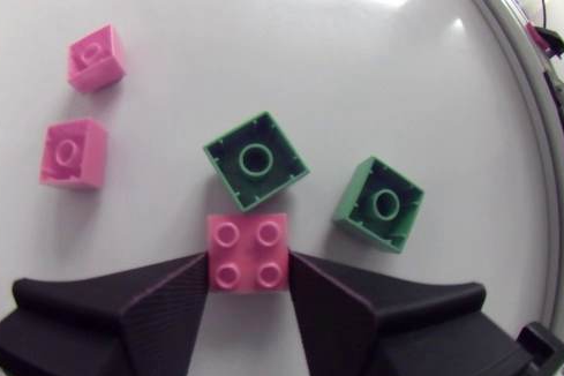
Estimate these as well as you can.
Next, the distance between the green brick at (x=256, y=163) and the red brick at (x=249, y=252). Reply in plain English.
The segment joining the green brick at (x=256, y=163) and the red brick at (x=249, y=252) has a length of 3.8 centimeters.
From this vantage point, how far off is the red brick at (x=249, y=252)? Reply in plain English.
The red brick at (x=249, y=252) sits 9.9 centimeters from the camera.
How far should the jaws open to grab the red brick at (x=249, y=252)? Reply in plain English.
The real-world width of the red brick at (x=249, y=252) is close to 3.1 centimeters.
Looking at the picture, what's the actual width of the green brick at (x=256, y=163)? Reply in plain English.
The span of the green brick at (x=256, y=163) from edge to edge is 3.2 centimeters.
